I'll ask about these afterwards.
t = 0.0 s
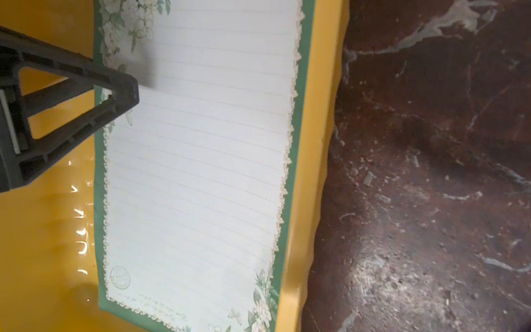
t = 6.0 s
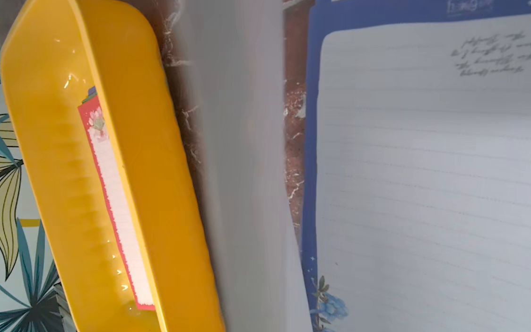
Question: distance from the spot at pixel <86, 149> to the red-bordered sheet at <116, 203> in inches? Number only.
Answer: 3.4

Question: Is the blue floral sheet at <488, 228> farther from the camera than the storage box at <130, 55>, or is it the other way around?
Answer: storage box

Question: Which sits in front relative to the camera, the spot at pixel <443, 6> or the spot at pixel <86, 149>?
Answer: spot at pixel <443, 6>

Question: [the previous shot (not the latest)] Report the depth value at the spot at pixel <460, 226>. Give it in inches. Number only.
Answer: 5.9

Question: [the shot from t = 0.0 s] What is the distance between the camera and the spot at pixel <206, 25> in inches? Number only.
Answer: 7.4

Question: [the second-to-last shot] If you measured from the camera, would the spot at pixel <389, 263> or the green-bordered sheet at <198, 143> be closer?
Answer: spot at pixel <389, 263>

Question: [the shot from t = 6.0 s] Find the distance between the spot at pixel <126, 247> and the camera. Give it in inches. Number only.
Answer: 15.7

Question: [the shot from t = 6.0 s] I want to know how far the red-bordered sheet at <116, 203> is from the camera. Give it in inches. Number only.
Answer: 15.5

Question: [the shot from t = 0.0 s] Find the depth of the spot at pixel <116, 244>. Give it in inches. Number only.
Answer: 10.0

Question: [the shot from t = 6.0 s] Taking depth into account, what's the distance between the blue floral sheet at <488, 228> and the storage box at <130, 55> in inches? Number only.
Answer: 10.1

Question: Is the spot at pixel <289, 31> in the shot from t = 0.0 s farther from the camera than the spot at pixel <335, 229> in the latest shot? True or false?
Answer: false

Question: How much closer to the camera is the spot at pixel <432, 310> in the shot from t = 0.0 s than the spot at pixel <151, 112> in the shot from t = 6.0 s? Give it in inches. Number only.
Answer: 3.9

